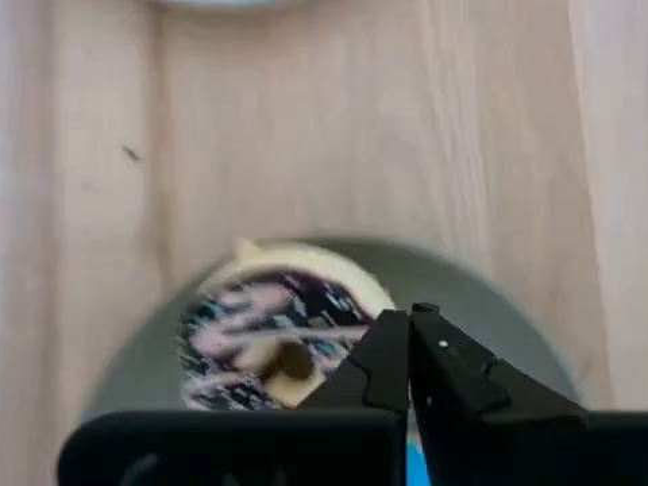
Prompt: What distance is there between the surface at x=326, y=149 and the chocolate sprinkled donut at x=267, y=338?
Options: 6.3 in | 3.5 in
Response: 3.5 in

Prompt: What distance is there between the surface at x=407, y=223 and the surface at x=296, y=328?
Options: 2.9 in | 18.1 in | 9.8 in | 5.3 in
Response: 2.9 in

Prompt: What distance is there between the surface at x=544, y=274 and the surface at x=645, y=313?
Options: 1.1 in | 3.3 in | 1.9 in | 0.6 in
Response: 1.9 in

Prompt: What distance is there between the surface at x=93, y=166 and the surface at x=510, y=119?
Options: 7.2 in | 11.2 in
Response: 7.2 in

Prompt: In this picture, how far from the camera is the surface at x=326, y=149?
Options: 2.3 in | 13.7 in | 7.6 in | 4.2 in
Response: 7.6 in

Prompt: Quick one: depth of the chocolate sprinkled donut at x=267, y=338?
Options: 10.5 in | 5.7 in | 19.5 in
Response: 5.7 in

